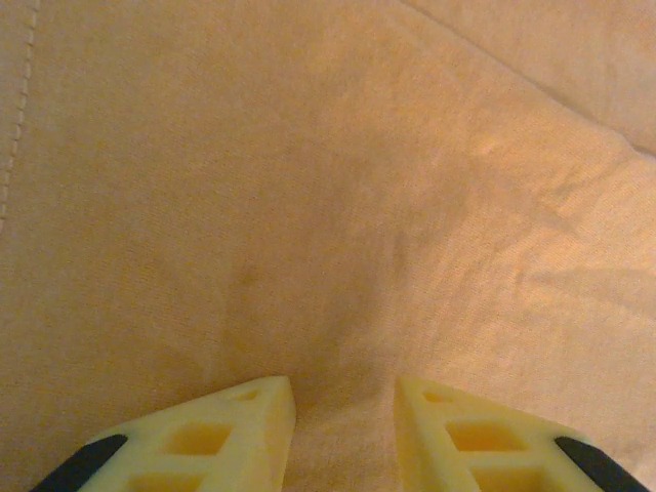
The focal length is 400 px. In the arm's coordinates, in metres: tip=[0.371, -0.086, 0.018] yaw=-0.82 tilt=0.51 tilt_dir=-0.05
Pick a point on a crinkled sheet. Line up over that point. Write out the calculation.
Crinkled sheet: at (315, 192)
Going straight down, the gripper lands at: (330, 388)
Gap right in the picture ≈ -0.004 m
Gap up in the picture ≈ 0.047 m
Picture right, in the arm's axes = (cos(yaw), sin(yaw)) = (cos(-0.82), sin(-0.82)) = (0.682, -0.731)
Picture up, in the arm's axes = (-sin(yaw), cos(yaw)) = (0.731, 0.682)
Move = gap right · picture right + gap up · picture up = -0.004 · (0.682, -0.731) + 0.047 · (0.731, 0.682) = (0.032, 0.035) m
Goal = tip + move = (0.371, -0.086) + (0.032, 0.035) = (0.403, -0.051) m
Distance to move = √(0.032² + 0.035²) = 0.047 m
Lined up already (within 0.02 m)? 0.047 ≥ 0.02, so no
